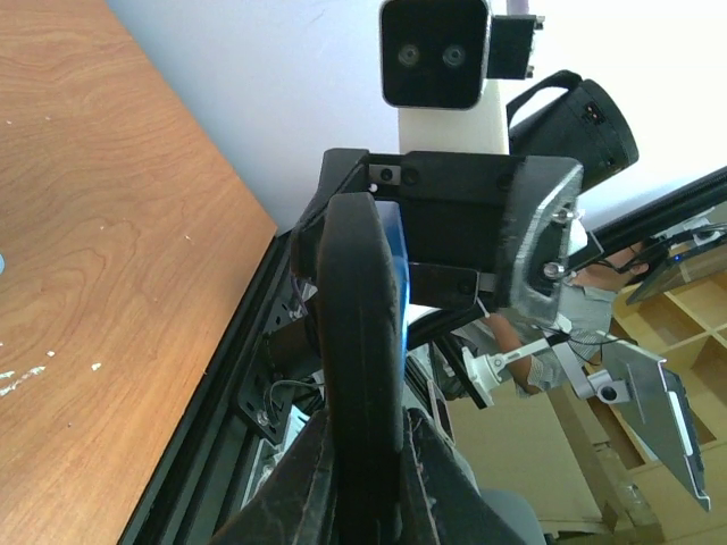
nearer the camera, point (x=262, y=267) or point (x=390, y=478): Point (x=390, y=478)
point (x=372, y=274) depth value: 2.6 in
depth order point (x=39, y=308) vs point (x=185, y=355) - farther: Point (x=185, y=355)
point (x=395, y=442) depth value: 2.9 in
